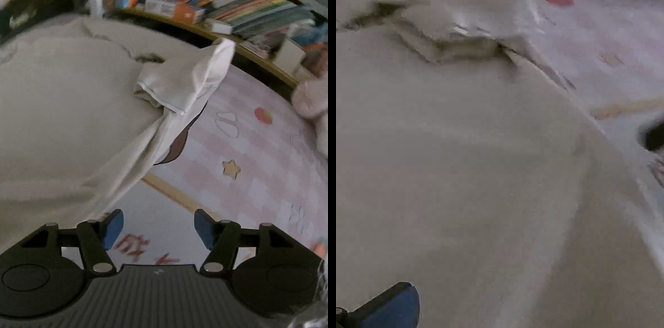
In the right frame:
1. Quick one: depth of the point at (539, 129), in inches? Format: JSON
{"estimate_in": 11.5}
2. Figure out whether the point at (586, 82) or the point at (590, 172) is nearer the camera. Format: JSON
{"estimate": "point at (590, 172)"}
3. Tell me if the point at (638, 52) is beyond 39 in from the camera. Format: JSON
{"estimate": false}
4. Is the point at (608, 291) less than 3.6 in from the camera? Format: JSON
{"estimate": false}
